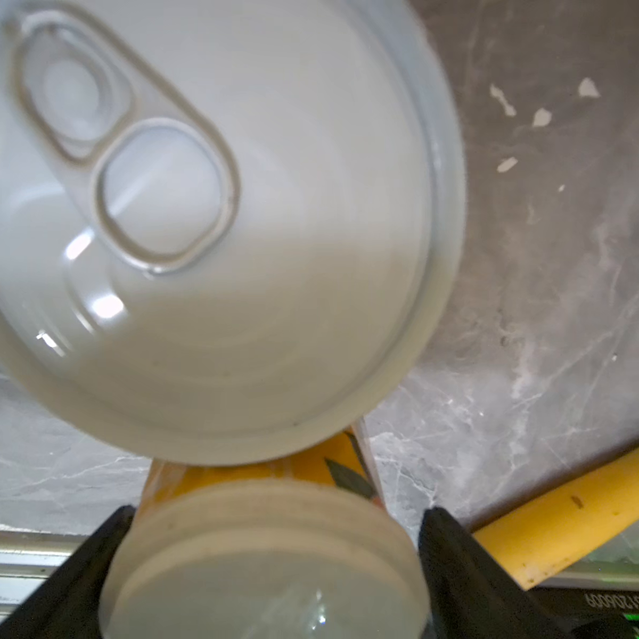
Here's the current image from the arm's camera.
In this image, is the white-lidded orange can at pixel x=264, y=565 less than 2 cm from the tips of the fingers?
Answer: No
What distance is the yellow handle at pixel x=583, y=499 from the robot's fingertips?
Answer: Measured from the fingertips, the yellow handle at pixel x=583, y=499 is 13.9 cm away.
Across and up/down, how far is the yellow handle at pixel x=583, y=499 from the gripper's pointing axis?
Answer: Aligning the claw with the yellow handle at pixel x=583, y=499 in the end effector's frame takes 12.6 cm right and 4.0 cm down.
